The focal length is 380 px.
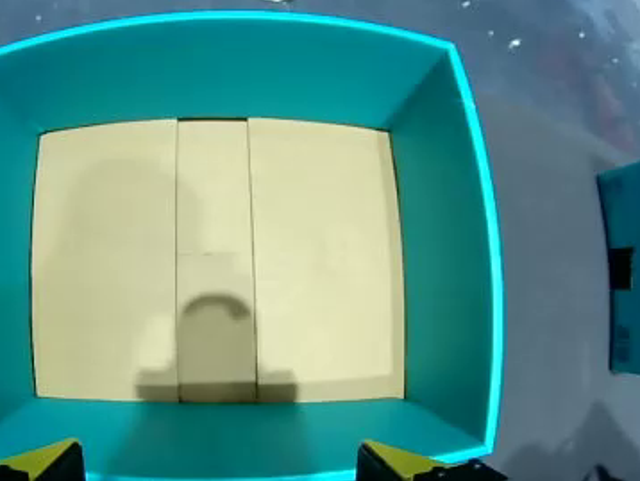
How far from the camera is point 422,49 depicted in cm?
26.1

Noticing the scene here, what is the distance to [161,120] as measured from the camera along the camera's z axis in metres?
0.329

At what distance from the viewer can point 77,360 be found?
27.4 centimetres

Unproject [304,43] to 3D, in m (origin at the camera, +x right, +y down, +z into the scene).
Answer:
(-0.004, -0.147, 0.256)

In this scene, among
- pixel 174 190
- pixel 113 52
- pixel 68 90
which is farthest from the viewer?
pixel 174 190

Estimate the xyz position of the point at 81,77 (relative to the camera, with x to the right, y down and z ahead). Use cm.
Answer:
(-17.8, -14.2, 24.1)

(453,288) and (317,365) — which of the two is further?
(317,365)

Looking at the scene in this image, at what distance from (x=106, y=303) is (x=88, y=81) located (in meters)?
0.196

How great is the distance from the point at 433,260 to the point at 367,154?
0.127 meters

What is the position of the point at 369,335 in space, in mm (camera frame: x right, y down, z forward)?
(47, 86, 344)

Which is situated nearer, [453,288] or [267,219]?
[453,288]

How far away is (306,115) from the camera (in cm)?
35.4

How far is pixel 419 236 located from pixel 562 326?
0.271m

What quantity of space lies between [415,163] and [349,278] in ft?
0.403

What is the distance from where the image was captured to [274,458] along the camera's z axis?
7.91 inches

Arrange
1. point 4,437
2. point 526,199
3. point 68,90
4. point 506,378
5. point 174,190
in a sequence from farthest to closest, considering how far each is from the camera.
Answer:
point 526,199 → point 506,378 → point 174,190 → point 68,90 → point 4,437

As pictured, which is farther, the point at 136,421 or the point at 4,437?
the point at 136,421

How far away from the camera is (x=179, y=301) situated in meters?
0.307

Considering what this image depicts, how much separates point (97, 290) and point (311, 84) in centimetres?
26.0

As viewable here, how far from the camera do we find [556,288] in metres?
0.425

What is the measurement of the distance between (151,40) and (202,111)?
107mm

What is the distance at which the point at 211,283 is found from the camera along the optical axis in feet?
1.040

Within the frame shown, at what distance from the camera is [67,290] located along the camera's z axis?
28.3cm
